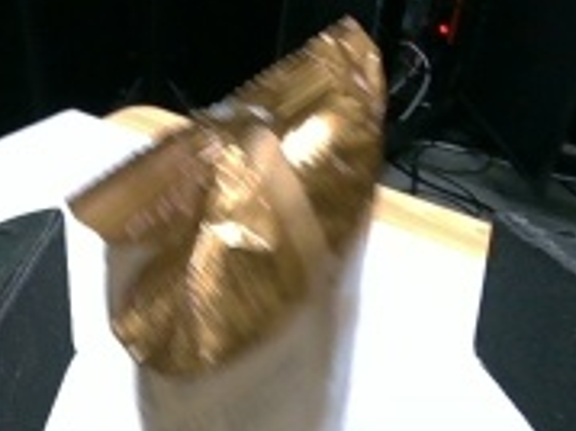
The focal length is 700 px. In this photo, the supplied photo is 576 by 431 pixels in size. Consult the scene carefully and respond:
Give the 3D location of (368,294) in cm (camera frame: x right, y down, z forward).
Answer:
(4.4, 4.4, 40.0)

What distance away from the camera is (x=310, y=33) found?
1.445m

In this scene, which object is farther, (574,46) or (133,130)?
(574,46)

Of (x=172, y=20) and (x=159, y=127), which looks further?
(x=172, y=20)

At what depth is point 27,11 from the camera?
1.240m

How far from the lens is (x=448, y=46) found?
193.3 cm

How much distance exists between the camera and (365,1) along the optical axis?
1506mm

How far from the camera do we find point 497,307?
0.344ft

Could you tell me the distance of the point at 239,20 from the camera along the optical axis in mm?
1434

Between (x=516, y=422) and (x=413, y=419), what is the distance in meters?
0.047

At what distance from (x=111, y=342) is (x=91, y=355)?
0.013m

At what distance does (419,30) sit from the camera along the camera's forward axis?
1.931m

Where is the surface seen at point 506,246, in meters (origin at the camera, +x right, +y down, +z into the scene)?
(0.030, 0.004, 0.100)

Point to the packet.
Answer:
[242, 265]

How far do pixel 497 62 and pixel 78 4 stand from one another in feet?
3.437

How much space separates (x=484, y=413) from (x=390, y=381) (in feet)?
0.144

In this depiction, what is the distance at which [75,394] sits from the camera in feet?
1.037
